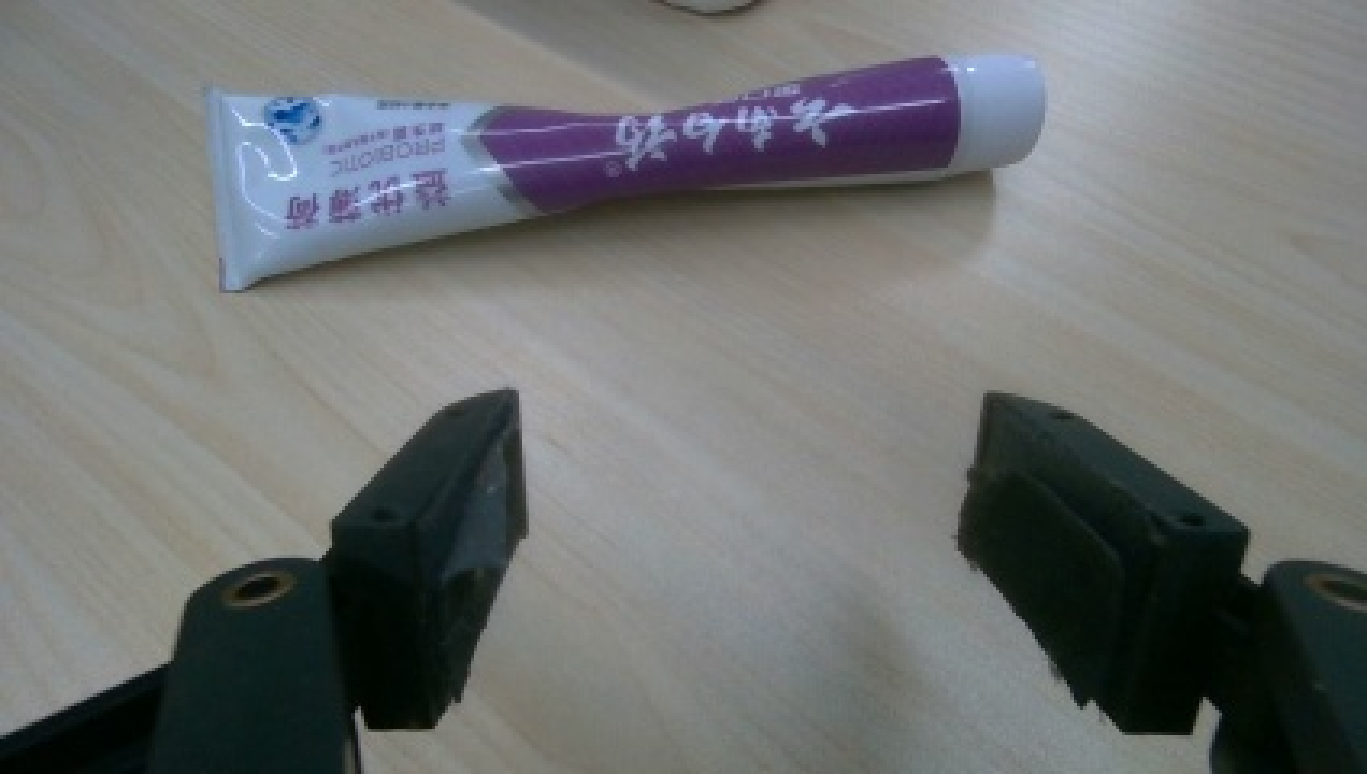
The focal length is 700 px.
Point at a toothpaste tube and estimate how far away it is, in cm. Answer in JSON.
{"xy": [353, 175], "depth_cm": 15.7}
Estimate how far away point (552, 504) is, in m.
0.139
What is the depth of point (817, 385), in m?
0.154
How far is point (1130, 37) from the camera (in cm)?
22.3
